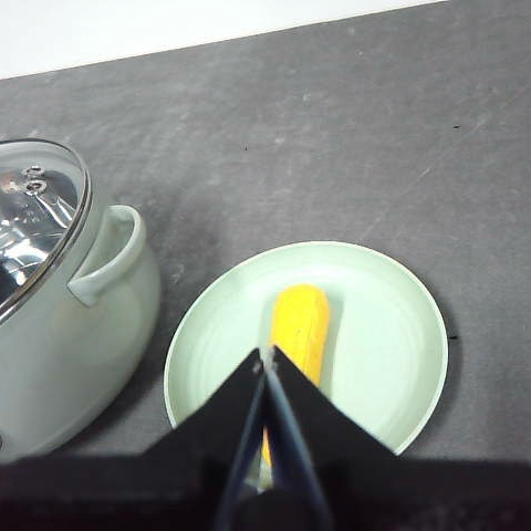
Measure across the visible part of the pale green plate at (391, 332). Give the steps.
Physical span ~ 19.9 cm
Edge pixels: (179, 325), (448, 357)
Span in the image = sqrt((448 - 179)**2 + (357 - 325)**2) = 271 px
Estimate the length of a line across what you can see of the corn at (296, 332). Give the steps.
Physical span ~ 3.8 cm
Edge pixels: (272, 329), (325, 336)
Span in the image = sqrt((325 - 272)**2 + (336 - 329)**2) = 53 px
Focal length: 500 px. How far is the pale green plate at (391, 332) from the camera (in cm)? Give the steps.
Depth = focal length * physical span / span in the image = 500 * 19.9 / 271 = 36.7 cm
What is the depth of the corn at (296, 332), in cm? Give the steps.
Depth = focal length * physical span / span in the image = 500 * 3.8 / 53 = 35.8 cm
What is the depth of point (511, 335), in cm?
33.8
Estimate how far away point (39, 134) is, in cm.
75.0
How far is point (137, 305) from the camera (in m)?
0.373
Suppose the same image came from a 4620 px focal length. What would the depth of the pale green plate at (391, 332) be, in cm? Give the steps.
Depth = focal length * physical span / span in the image = 4620 * 19.9 / 271 = 339.3 cm
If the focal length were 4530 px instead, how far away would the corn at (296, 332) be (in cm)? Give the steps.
Depth = focal length * physical span / span in the image = 4530 * 3.8 / 53 = 324.8 cm
